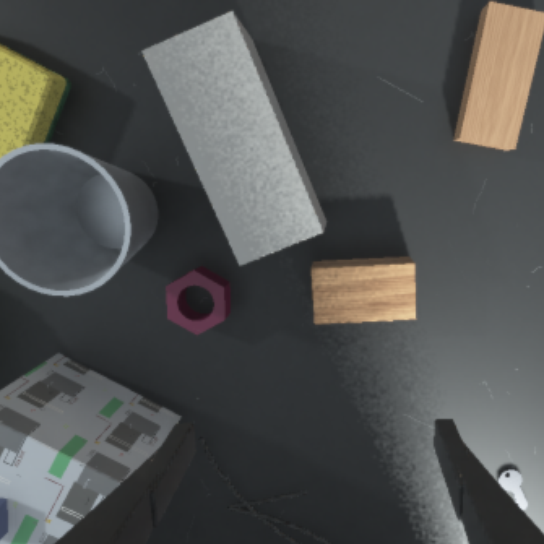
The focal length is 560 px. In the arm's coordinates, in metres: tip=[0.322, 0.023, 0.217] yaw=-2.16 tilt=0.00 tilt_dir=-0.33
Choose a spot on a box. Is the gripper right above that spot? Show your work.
Box: pixel (39, 470)
Going straight down, the gripper lands at: (329, 298)
Offset right in the picture: about -0.164 m
Offset up in the picture: about -0.082 m
Picture right, in the arm's axes = (cos(yaw), sin(yaw)) = (cos(-2.16), sin(-2.16)) = (-0.556, -0.831)
Picture up, in the arm's axes = (-sin(yaw), cos(yaw)) = (0.831, -0.556)
Move = offset right * picture right + offset up * picture up = -0.164 * (-0.556, -0.831) + (-0.082) * (0.831, -0.556) = (0.023, 0.182) m
Target = tip + move = (0.322, 0.023) + (0.023, 0.182) = (0.345, 0.205) m
Distance to move = sqrt(0.023^2 + 0.182^2) = 0.183 m
Lined up (within 0.02 m)? 0.183 >= 0.02, so no
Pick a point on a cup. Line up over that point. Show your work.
Cup: pixel (62, 218)
Going straight down, the gripper lands at: (329, 298)
Offset right in the picture: about -0.170 m
Offset up in the picture: about 0.053 m
Picture right, in the arm's axes = (cos(yaw), sin(yaw)) = (cos(-2.16), sin(-2.16)) = (-0.556, -0.831)
Picture up, in the arm's axes = (-sin(yaw), cos(yaw)) = (0.831, -0.556)
Move = offset right * picture right + offset up * picture up = -0.170 * (-0.556, -0.831) + 0.053 * (0.831, -0.556) = (0.139, 0.112) m
Target = tip + move = (0.322, 0.023) + (0.139, 0.112) = (0.461, 0.135) m
Distance to move = sqrt(0.139^2 + 0.112^2) = 0.179 m
Lined up before moving (within 0.02 m)? 0.179 >= 0.02, so no
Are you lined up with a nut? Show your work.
Nut: pixel (184, 309)
Going straight down, the gripper lands at: (329, 298)
Offset right in the picture: about -0.100 m
Offset up in the picture: about -0.010 m
Picture right, in the arm's axes = (cos(yaw), sin(yaw)) = (cos(-2.16), sin(-2.16)) = (-0.556, -0.831)
Picture up, in the arm's axes = (-sin(yaw), cos(yaw)) = (0.831, -0.556)
Move = offset right * picture right + offset up * picture up = -0.100 * (-0.556, -0.831) + (-0.010) * (0.831, -0.556) = (0.047, 0.089) m
Target = tip + move = (0.322, 0.023) + (0.047, 0.089) = (0.369, 0.112) m
Distance to move = sqrt(0.047^2 + 0.089^2) = 0.101 m
Lined up (within 0.02 m)? 0.101 >= 0.02, so no
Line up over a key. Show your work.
Key: pixel (513, 486)
Going straight down, the gripper lands at: (329, 298)
Offset right in the picture: about 0.138 m
Offset up in the picture: about -0.157 m
Picture right, in the arm's axes = (cos(yaw), sin(yaw)) = (cos(-2.16), sin(-2.16)) = (-0.556, -0.831)
Picture up, in the arm's axes = (-sin(yaw), cos(yaw)) = (0.831, -0.556)
Move = offset right * picture right + offset up * picture up = 0.138 * (-0.556, -0.831) + (-0.157) * (0.831, -0.556) = (-0.207, -0.027) m
Target = tip + move = (0.322, 0.023) + (-0.207, -0.027) = (0.115, -0.004) m
Distance to move = sqrt((-0.207)^2 + (-0.027)^2) = 0.209 m
Lined up before moving (within 0.02 m)? 0.209 >= 0.02, so no
